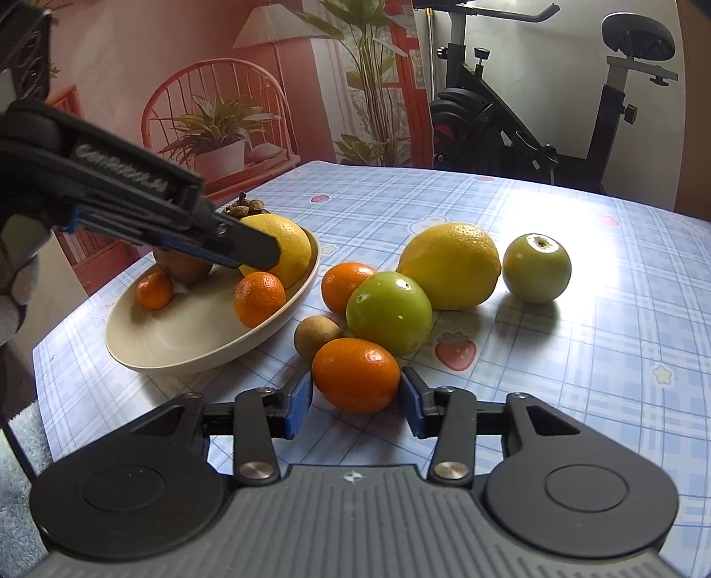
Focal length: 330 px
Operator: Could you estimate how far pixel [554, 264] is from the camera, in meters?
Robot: The camera is 0.164 meters from pixel [554, 264].
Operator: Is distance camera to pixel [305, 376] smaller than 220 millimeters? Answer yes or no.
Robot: Yes
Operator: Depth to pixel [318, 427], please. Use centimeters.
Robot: Depth: 14.8 centimeters.
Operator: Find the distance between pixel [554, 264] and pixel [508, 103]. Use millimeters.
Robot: 1225 millimeters
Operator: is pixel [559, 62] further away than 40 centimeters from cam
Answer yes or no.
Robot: Yes
